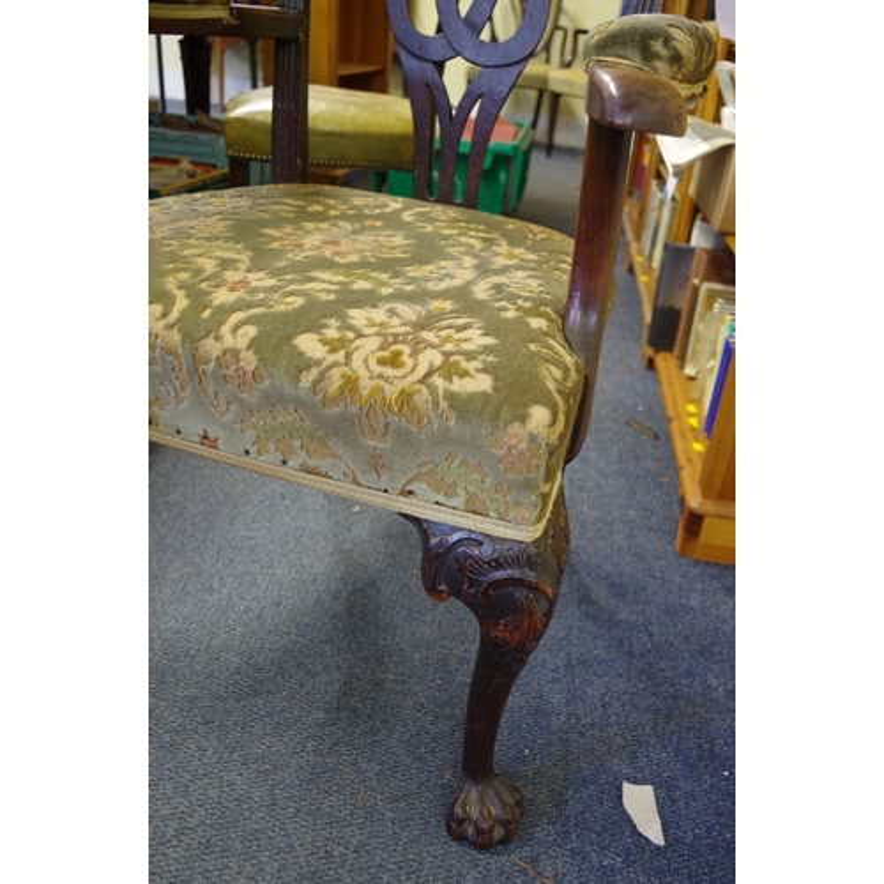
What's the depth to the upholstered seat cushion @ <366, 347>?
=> 4.2 ft
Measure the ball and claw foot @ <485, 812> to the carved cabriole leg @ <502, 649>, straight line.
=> 0.9 ft
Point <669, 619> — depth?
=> 6.3 ft
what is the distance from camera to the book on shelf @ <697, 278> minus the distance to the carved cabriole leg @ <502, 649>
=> 3.9 ft
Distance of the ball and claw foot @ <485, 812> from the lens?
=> 4.9 ft
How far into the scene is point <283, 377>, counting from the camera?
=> 4.2 ft
